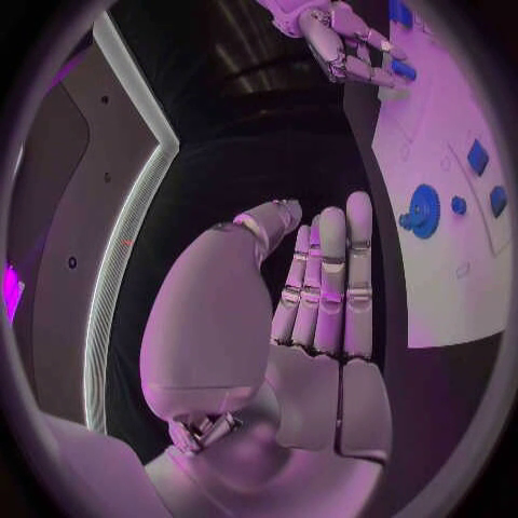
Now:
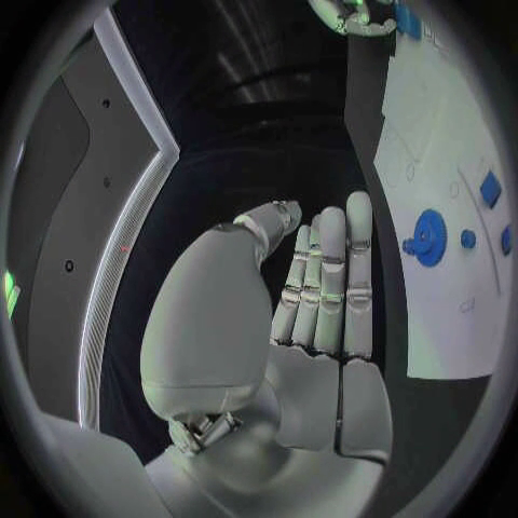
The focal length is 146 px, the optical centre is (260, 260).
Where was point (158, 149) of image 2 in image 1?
[157, 142]
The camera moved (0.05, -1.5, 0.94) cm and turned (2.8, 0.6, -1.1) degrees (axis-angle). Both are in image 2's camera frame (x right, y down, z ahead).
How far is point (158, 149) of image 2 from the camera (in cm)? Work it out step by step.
Same point in image 1: (157, 142)
Lens distortion: too large to triangulate
Estimated depth ≈ 127.2 cm
